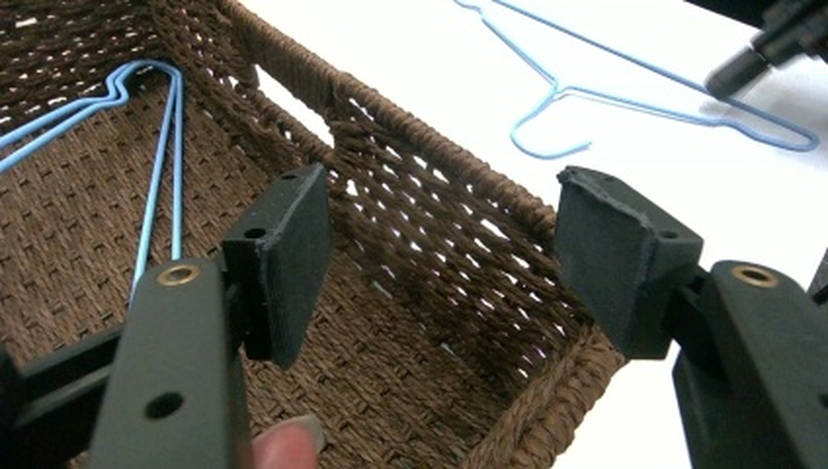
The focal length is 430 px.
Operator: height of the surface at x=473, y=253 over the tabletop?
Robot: 3.2 in
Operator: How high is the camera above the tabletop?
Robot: 8.7 in
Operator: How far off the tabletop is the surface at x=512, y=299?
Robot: 3.0 in
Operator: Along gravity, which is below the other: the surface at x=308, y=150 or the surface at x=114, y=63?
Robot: the surface at x=114, y=63
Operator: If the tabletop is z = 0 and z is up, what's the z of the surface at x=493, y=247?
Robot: 3.6 in
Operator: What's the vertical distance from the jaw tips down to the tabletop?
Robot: 5.4 in
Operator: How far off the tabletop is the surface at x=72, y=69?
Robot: 1.1 in
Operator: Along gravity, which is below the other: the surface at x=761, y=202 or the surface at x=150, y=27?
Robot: the surface at x=761, y=202
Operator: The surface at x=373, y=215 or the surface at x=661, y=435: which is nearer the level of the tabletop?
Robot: the surface at x=661, y=435
